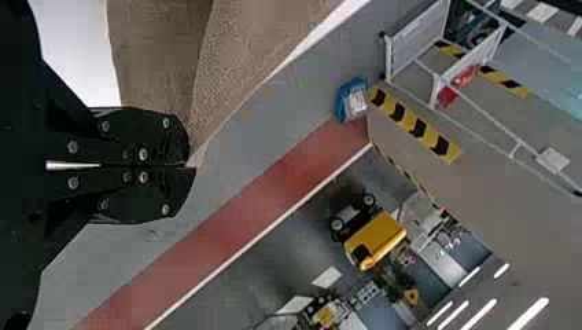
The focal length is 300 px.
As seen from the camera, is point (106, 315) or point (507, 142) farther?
point (106, 315)

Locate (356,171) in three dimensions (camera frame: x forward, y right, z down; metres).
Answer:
(3.332, 0.678, 0.083)

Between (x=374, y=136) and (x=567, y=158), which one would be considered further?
(x=374, y=136)

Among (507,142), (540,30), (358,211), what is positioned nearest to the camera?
(507,142)

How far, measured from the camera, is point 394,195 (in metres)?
5.334

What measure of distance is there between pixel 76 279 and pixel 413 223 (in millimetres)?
7113

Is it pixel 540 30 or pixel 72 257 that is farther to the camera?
pixel 540 30

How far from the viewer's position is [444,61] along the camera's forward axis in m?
2.157

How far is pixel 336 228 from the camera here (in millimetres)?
3909

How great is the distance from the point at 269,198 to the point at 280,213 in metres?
0.420

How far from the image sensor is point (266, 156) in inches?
80.52

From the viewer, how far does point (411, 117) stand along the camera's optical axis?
205.7 centimetres

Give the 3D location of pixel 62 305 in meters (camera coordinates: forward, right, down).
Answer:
(1.793, -1.414, 0.862)

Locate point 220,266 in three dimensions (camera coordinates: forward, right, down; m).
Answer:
(2.788, -0.705, 0.958)

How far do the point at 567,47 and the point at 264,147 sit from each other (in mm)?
2184

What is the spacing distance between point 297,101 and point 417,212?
5.554m

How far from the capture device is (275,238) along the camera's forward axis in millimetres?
3188

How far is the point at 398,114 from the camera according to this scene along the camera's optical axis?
2118mm

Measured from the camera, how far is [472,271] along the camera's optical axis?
10.953m

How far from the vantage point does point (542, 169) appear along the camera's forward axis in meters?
1.717

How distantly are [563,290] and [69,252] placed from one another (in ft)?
9.427

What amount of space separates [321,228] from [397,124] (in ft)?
7.341

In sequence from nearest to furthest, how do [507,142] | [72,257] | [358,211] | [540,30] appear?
[72,257] → [507,142] → [540,30] → [358,211]
